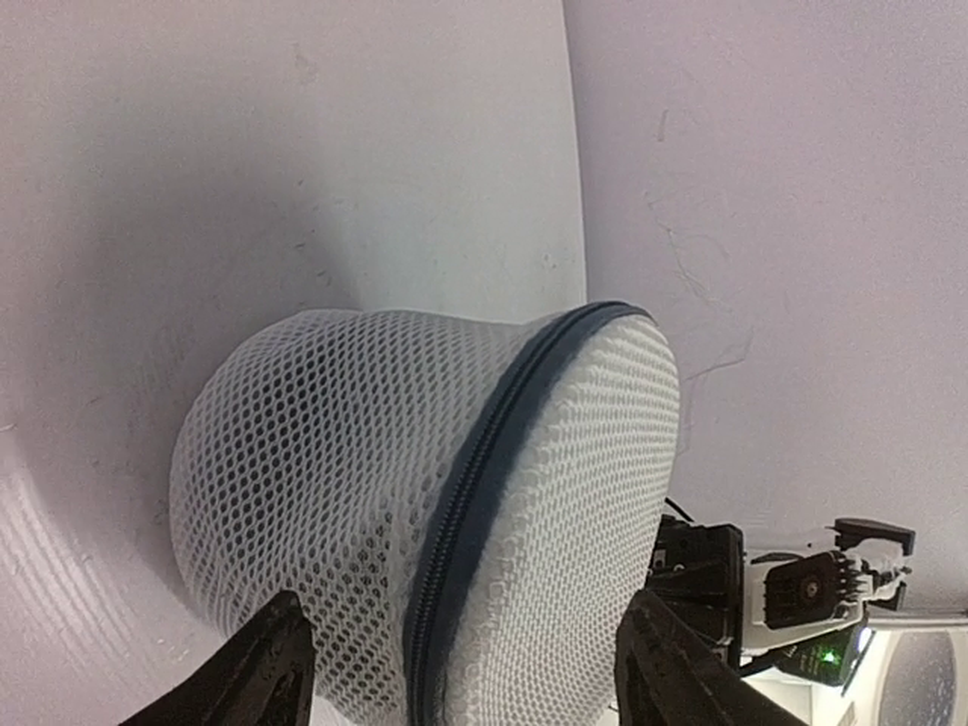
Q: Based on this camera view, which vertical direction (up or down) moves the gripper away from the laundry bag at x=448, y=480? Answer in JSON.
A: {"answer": "down"}
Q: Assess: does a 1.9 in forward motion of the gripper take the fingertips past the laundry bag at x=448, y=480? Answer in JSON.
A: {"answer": true}
